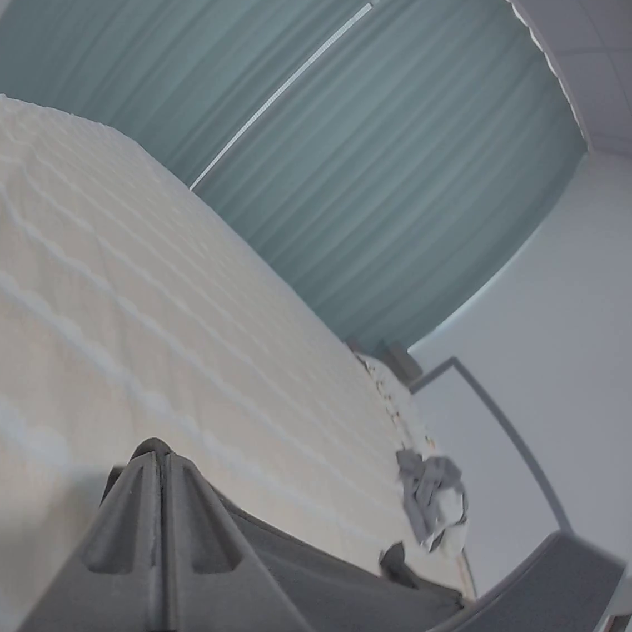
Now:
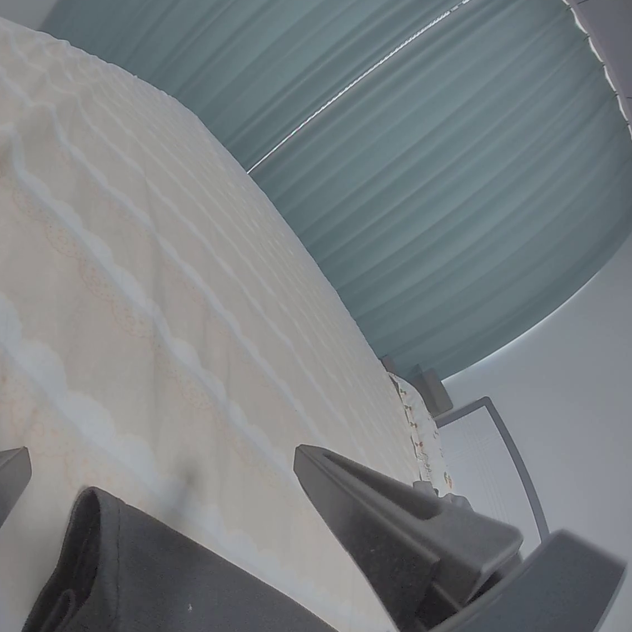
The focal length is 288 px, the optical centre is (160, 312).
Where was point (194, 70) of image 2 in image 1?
[128, 93]
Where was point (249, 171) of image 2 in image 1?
[193, 187]
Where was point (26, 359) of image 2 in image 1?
[35, 445]
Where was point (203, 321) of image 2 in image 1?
[168, 367]
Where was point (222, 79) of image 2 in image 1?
[155, 99]
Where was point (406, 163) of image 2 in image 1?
[341, 155]
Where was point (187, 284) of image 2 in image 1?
[149, 336]
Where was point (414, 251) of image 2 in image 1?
[361, 235]
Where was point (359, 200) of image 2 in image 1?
[301, 197]
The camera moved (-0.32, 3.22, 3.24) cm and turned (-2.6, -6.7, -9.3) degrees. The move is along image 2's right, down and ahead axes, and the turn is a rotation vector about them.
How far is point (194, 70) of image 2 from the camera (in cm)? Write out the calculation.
Same point in image 1: (128, 93)
Lens distortion: too large to triangulate
Estimated depth ≈ 120.9 cm
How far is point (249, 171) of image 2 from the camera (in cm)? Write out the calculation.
Same point in image 1: (193, 187)
Lens distortion: too large to triangulate
Estimated depth ≈ 133.7 cm
